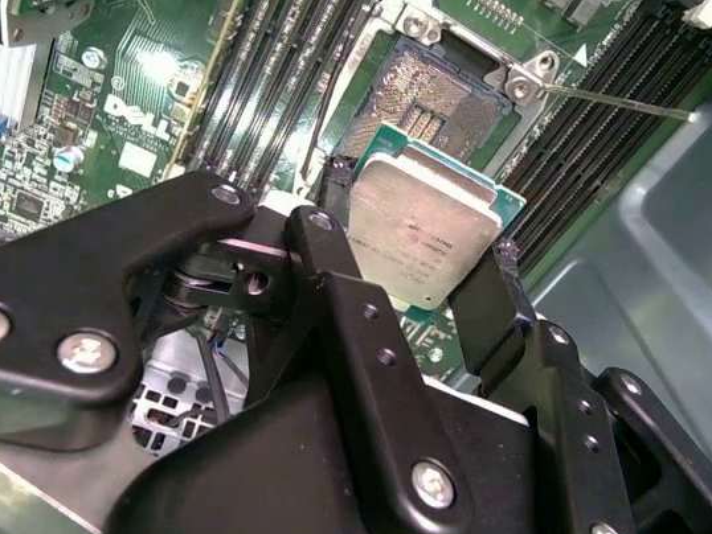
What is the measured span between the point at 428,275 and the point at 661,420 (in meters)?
0.070

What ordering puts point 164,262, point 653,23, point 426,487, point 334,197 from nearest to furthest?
point 426,487
point 164,262
point 334,197
point 653,23

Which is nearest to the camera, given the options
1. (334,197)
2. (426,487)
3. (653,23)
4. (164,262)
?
(426,487)

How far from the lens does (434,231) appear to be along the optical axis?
0.147m

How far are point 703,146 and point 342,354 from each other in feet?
0.630

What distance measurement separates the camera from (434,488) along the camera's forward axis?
0.062 meters

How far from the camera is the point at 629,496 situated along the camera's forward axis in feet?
0.337

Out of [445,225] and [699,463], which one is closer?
[699,463]

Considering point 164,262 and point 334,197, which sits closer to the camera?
point 164,262

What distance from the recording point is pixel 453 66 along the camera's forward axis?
19.1cm

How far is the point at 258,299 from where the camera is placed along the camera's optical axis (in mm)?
109

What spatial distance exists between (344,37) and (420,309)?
10.3cm

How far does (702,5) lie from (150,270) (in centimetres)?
18.9

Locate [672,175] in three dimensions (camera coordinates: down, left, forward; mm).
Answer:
(-37, -128, 205)

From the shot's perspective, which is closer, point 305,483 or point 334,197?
point 305,483

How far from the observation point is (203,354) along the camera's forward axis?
9.85 inches

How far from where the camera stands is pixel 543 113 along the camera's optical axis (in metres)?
0.203

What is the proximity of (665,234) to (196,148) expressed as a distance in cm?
18.8

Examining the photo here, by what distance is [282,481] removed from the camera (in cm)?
6.2

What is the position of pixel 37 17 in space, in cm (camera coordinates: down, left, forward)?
(-6.6, 8.5, 13.8)

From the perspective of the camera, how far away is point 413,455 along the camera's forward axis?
0.065m

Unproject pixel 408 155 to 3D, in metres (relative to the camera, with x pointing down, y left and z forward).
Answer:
(-0.031, -0.014, 0.143)

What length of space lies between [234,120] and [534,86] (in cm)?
11.6
